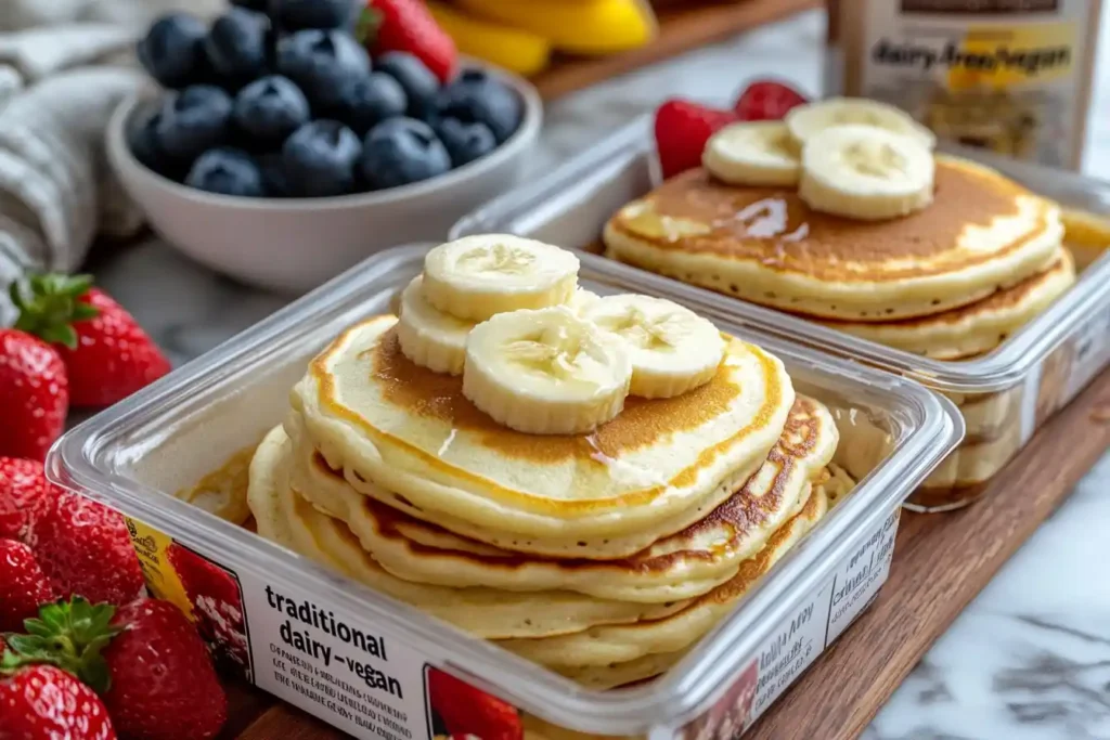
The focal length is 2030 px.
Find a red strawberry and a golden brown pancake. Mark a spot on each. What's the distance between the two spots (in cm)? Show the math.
Red strawberry: pixel (89, 337), depth ≈ 45.4 cm
Golden brown pancake: pixel (840, 247), depth ≈ 45.0 cm
Gap across the image ≈ 16.8 cm
Depth gap = 45.4 − 45.0 = 0.4 cm
Straight-line distance = √(gap across the image² + depth gap²) = √(16.8² + 0.4²) = 16.8 cm
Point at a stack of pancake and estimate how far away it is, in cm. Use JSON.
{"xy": [551, 498], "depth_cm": 35.7}
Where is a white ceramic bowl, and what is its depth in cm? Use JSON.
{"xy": [314, 222], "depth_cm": 48.6}
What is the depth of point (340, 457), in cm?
37.2
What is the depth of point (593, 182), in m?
0.508
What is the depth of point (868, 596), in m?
0.396
